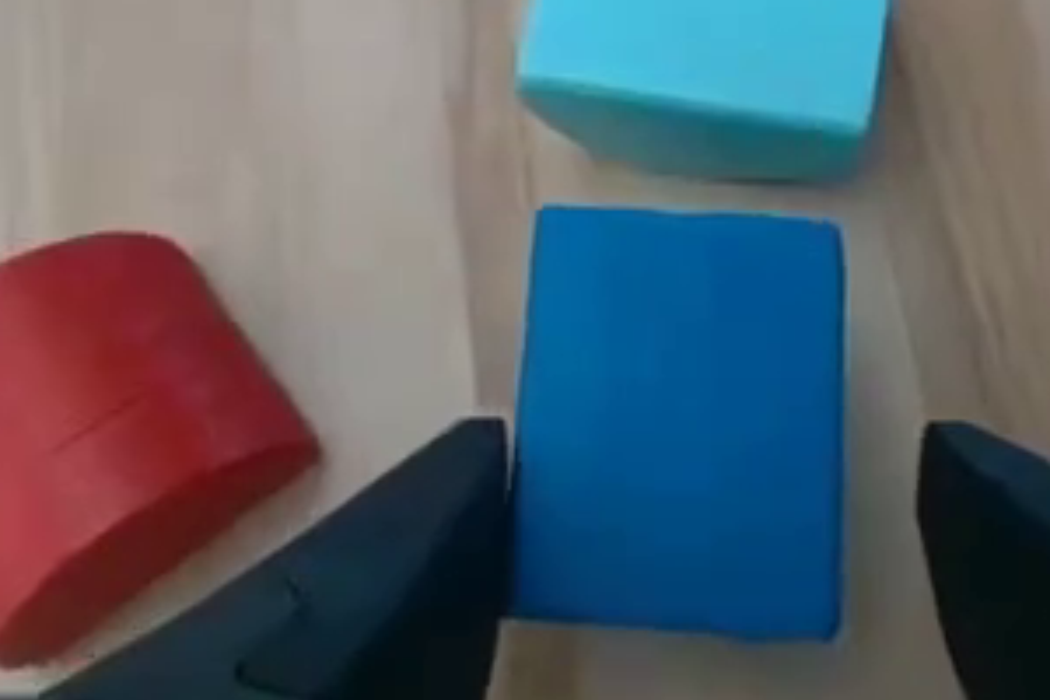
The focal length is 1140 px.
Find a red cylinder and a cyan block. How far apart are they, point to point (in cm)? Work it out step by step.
Red cylinder: at (82, 425), depth ~ 10.5 cm
Cyan block: at (705, 40), depth ~ 11.6 cm
Gap across the image ~ 7.0 cm
Depth gap = 11.6 - 10.5 = 1.1 cm
Straight-line distance = sqrt(gap across the image**2 + depth gap**2) = sqrt(7.0**2 + 1.1**2) = 7.1 cm
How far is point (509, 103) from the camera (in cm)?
13.4
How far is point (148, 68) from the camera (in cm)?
13.8
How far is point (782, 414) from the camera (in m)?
0.102
